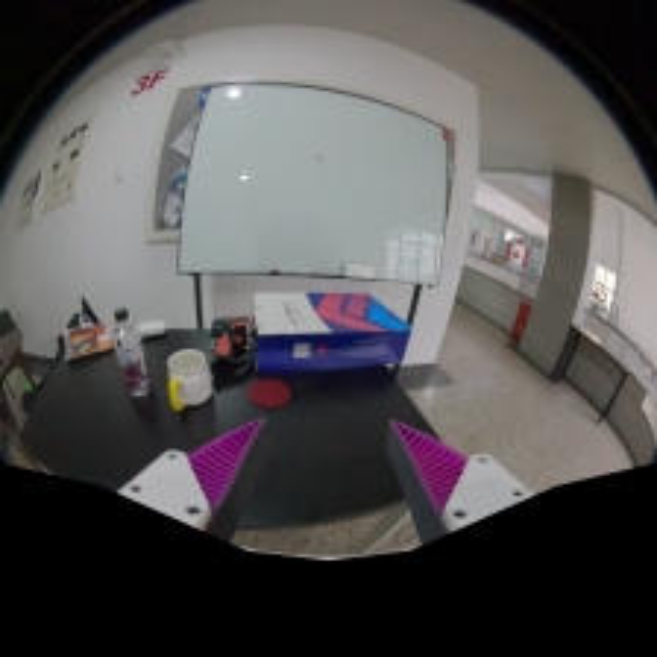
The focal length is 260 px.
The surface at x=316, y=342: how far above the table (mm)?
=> 77
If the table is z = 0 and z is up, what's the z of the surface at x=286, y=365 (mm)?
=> 17
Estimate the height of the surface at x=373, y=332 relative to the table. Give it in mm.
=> 104
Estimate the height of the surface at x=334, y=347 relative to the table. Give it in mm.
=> 61
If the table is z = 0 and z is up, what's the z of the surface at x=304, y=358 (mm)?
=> 35
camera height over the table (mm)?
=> 361
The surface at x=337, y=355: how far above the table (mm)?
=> 39
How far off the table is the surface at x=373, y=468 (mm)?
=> 0
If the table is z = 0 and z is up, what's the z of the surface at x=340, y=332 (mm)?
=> 104
